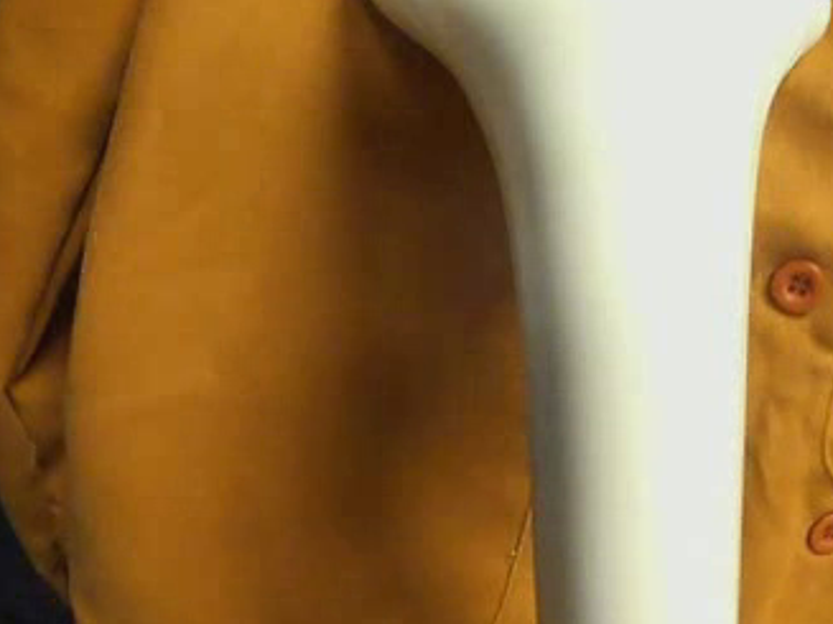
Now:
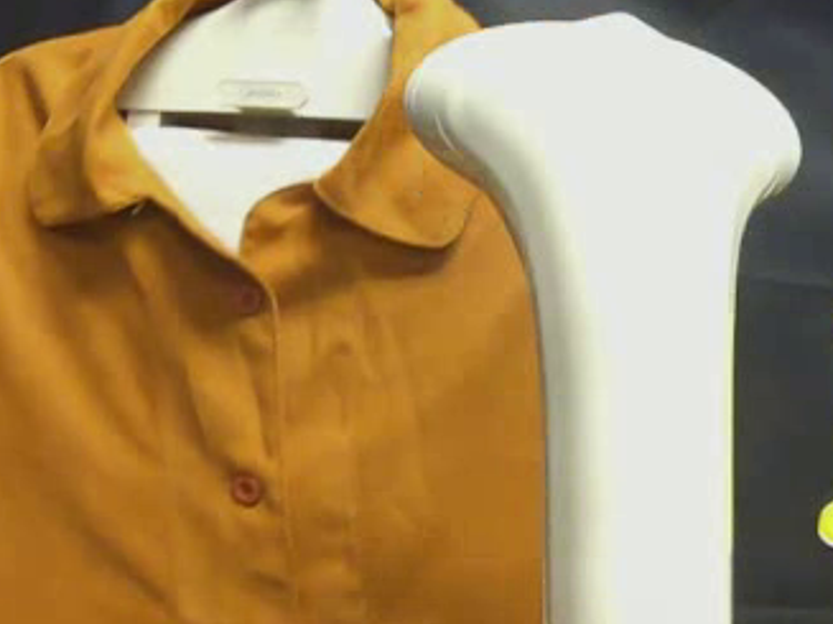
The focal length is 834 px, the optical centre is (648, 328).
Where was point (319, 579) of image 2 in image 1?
out of view
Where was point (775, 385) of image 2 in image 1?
out of view
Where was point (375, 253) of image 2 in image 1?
out of view
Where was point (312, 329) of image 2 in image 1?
out of view
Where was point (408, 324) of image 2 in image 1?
out of view
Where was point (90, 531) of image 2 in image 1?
out of view
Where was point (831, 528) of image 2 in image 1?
out of view
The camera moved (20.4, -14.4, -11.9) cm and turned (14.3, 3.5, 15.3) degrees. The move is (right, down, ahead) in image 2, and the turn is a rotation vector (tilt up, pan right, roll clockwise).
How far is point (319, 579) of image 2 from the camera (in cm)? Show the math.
Same point in image 1: out of view, so can't triangulate
Depth by eye ≈ 34.0 cm
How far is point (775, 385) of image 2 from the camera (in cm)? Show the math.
Same point in image 1: out of view, so can't triangulate
Depth by eye ≈ 83.2 cm
